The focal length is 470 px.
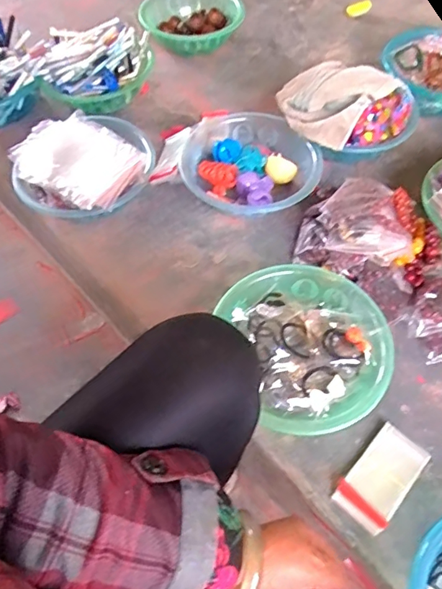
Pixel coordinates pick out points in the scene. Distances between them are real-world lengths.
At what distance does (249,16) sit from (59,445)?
1135mm

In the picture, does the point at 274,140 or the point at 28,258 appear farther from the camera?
the point at 28,258

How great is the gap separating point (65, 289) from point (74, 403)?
59.2cm

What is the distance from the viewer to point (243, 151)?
2.765 feet

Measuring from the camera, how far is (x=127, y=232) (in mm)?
803

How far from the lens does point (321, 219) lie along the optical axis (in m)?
0.726

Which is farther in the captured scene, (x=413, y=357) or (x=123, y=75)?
(x=123, y=75)

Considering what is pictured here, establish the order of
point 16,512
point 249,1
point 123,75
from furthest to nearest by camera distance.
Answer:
point 249,1 → point 123,75 → point 16,512

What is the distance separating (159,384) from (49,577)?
6.36 inches

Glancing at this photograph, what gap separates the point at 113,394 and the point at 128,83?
724 millimetres

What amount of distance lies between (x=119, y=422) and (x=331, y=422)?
0.905 ft

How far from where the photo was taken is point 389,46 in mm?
943

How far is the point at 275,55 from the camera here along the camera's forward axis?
3.475ft

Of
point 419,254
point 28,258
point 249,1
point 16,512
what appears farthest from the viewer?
point 249,1

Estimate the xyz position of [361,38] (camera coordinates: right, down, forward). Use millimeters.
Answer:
(326, -594, 1093)

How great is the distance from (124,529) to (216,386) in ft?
0.464

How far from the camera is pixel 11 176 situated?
0.790 metres

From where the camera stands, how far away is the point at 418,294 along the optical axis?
694 millimetres

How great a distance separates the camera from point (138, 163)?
2.537ft

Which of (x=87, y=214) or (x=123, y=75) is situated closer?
(x=87, y=214)

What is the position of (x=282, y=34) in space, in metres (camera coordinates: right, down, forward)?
(0.142, -0.606, 1.098)

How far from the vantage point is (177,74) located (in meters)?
1.009

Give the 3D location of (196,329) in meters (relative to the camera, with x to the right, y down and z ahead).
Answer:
(-0.022, 0.032, 0.426)
